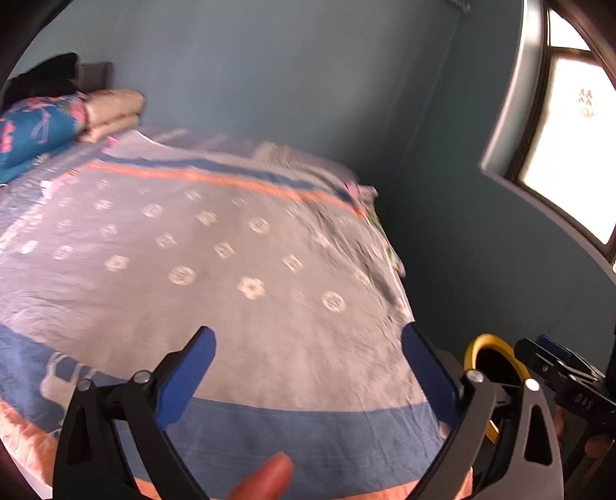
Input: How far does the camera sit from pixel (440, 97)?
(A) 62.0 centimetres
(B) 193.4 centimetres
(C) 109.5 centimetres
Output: C
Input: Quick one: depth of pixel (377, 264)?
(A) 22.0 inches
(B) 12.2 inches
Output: A
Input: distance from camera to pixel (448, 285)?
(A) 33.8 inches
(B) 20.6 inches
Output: A
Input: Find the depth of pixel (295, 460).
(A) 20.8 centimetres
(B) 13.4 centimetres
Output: A
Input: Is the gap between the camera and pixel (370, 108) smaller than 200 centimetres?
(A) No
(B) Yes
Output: B
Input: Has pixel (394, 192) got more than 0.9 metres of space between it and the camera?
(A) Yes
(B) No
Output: A
